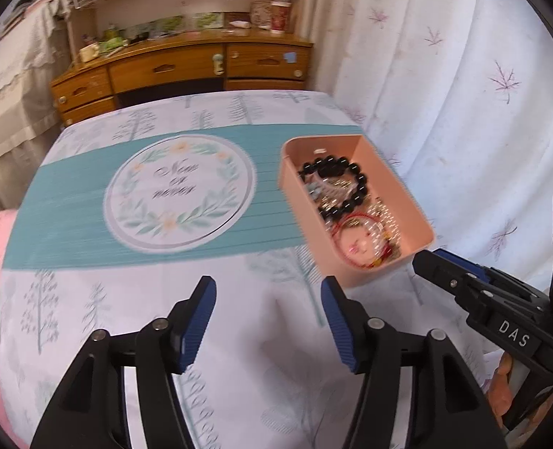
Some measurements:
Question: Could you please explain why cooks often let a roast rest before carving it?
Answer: Resting helps the meat keep more of its juices when it is cut.

Question: Of the spot at pixel 222,362 and the round leafy wreath emblem located at 180,197, which sits deeper in the scene?
Answer: The round leafy wreath emblem located at 180,197.

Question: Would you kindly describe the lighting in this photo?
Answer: Bright and fairly even

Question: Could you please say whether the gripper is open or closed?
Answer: It is open

Question: Estimate how far from the lens the wooden dresser located at 180,73 is. (Unit: m) Round it.
Answer: Around 0.68 metres.

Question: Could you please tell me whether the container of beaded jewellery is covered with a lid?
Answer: No, the container has no lid on it.

Question: checking depth order, the patterned tablecloth located at 136,317 or the spot at pixel 150,275 nearer the camera?
Answer: The patterned tablecloth located at 136,317.

